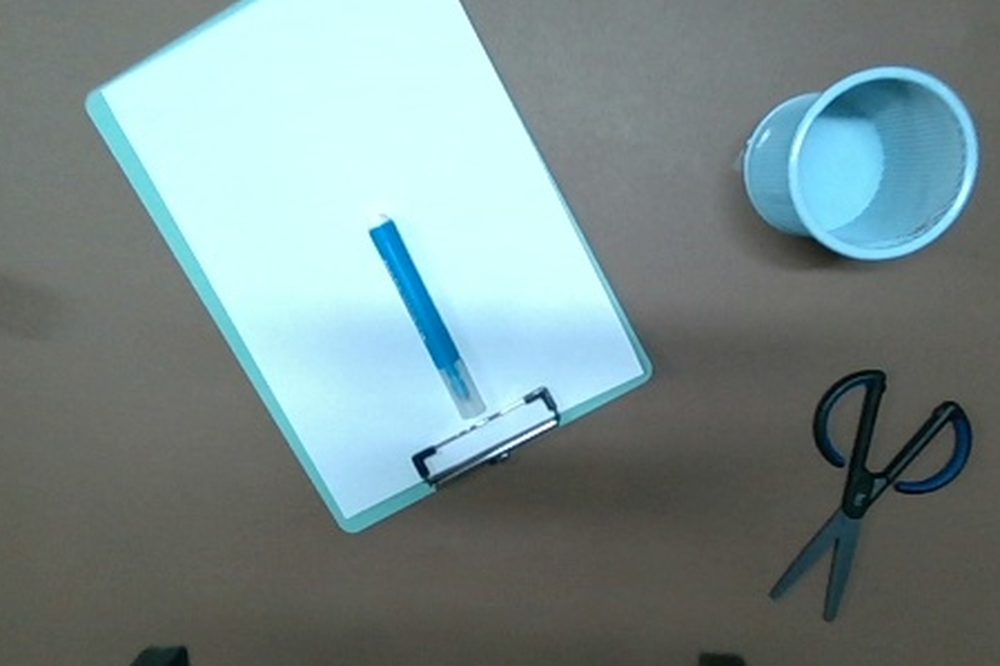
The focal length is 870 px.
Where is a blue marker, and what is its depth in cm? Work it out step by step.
Position in the image: (386, 237)
Endpoints: (379, 225), (476, 416)
Apparent span = √((476 - 379)² + (416 - 225)²) = 214 px
Real span ≈ 12.9 cm
Distance = focal length · real span / apparent span = 870 · 12.9 / 214 = 52.4 cm
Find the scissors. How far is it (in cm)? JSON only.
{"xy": [867, 486], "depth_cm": 53.3}
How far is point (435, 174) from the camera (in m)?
0.51
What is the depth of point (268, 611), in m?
0.56
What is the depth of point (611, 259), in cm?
51.6
